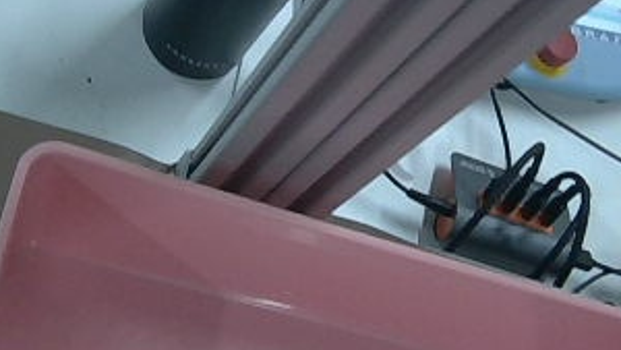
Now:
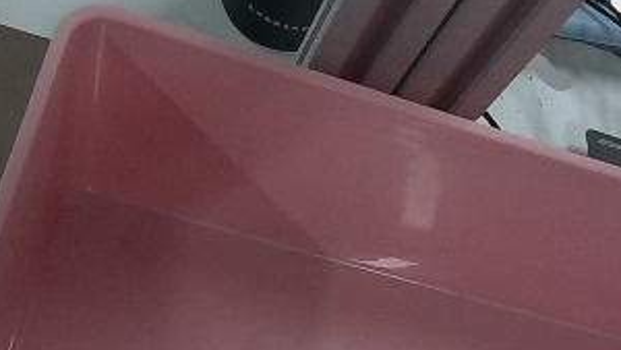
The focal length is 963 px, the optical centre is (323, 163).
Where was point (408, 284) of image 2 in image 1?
[288, 315]
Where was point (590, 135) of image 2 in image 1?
[454, 157]
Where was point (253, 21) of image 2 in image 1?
[169, 55]
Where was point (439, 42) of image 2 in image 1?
[312, 162]
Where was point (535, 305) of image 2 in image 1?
[386, 331]
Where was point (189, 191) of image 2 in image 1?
[116, 250]
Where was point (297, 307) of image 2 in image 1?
[199, 336]
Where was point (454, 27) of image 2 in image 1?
[323, 156]
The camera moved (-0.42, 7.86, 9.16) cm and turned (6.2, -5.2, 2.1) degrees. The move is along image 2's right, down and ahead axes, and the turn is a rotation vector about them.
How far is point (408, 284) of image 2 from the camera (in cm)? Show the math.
In image 1: (288, 315)
Lens distortion: small
Corrected for the turn = (288, 315) rotated by (-6.2, 5.2, -2.1) degrees = (383, 424)
Parallax in y = 424 - 284 = 140 px
Pixels from centre = 424 - 163 = 261 px
Depth = (focal length × move down - pixels from centre × move ahead) / parallax = (963 × 7.86 - 261 × 9.16) / 140 = (7569.18 - 2390.76) / 140 = 5178.42 / 140 = 37.0 cm
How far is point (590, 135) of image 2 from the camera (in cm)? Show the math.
In image 1: (454, 157)
Lens distortion: small
Corrected for the turn = (454, 157) rotated by (-6.2, 5.2, -2.1) degrees = (547, 256)
Parallax in y = 256 - 135 = 121 px
Pixels from centre = 256 - 163 = 93 px
Depth = (focal length × move down - pixels from centre × move ahead) / parallax = (963 × 7.86 - 93 × 9.16) / 121 = (7569.18 - 851.88) / 121 = 6717.3 / 121 = 55.5 cm
